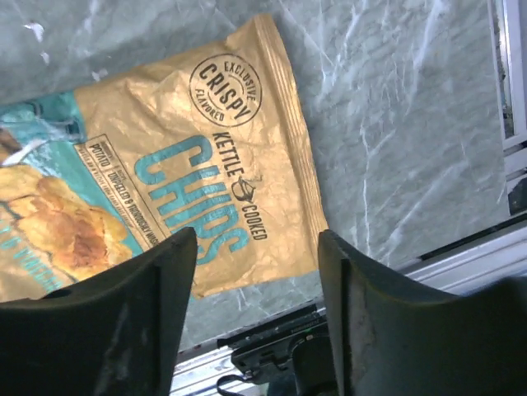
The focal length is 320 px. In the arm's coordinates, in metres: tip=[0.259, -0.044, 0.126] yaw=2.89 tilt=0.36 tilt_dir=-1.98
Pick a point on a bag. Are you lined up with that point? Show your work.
Bag: pixel (193, 139)
Going straight down, the gripper lands at: (257, 153)
Error right in the picture ≈ -0.043 m
Error up in the picture ≈ 0.013 m
Picture right, in the arm's axes = (cos(yaw), sin(yaw)) = (cos(2.89), sin(2.89)) = (-0.969, 0.249)
Picture up, in the arm's axes = (-sin(yaw), cos(yaw)) = (-0.249, -0.969)
Move = error right × picture right + error up × picture up = -0.043 × (-0.969, 0.249) + 0.013 × (-0.249, -0.969) = (0.038, -0.023) m
New position = tip + move = (0.259, -0.044) + (0.038, -0.023) = (0.297, -0.067) m
Length of the move = √(0.038² + (-0.023)²) = 0.044 m
Lined up (within 0.02 m)? 0.044 ≥ 0.02, so no
